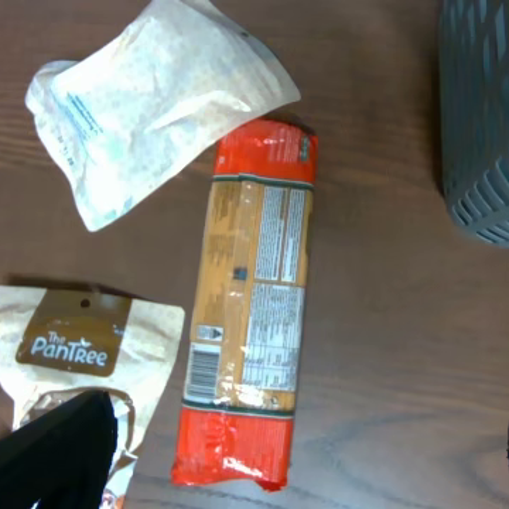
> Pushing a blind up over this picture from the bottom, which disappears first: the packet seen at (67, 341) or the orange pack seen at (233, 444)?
the orange pack
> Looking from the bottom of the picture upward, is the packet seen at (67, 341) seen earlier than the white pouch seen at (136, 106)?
yes
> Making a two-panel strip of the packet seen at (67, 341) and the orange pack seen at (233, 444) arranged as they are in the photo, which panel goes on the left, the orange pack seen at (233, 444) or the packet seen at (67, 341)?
the packet
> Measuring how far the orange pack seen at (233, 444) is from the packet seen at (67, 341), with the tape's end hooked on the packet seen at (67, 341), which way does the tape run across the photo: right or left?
right
